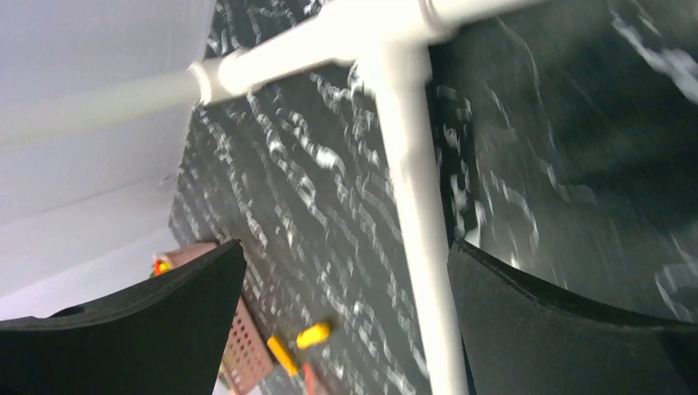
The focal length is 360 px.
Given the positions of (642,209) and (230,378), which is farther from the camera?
(230,378)

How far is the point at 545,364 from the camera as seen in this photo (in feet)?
0.245

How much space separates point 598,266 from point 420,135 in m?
0.100

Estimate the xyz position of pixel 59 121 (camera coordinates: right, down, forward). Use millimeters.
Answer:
(-191, -53, 232)

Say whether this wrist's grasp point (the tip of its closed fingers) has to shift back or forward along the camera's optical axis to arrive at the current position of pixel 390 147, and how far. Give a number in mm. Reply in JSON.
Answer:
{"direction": "forward", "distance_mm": 33}

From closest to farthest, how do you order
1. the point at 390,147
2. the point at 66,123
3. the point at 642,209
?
the point at 642,209 < the point at 390,147 < the point at 66,123

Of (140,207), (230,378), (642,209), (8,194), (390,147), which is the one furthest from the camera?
(140,207)

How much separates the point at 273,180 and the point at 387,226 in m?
0.156

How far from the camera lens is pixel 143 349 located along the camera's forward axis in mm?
75

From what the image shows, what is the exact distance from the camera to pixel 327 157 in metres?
0.280

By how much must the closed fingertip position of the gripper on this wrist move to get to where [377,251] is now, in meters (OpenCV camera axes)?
(0.024, 0.020, 0.131)

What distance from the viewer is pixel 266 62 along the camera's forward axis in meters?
0.241

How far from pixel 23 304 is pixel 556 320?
1053 mm

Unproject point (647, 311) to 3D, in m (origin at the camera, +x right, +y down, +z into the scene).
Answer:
(0.126, 0.047, 0.150)

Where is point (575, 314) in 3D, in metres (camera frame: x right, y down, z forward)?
(0.047, 0.023, 0.073)

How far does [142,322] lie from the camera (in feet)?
0.246

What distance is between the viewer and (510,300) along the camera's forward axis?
91mm

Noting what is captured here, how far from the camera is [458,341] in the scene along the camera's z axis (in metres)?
0.218

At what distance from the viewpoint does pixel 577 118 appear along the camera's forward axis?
0.141 m

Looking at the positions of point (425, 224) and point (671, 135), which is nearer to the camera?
point (671, 135)

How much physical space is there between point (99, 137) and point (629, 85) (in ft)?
1.643

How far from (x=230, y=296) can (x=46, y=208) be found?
557 mm

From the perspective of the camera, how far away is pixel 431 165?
18.1 centimetres

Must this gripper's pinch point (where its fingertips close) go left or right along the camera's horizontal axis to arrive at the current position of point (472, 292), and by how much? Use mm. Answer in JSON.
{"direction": "right", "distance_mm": 43}

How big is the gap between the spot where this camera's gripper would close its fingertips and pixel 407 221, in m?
0.058

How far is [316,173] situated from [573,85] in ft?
0.658
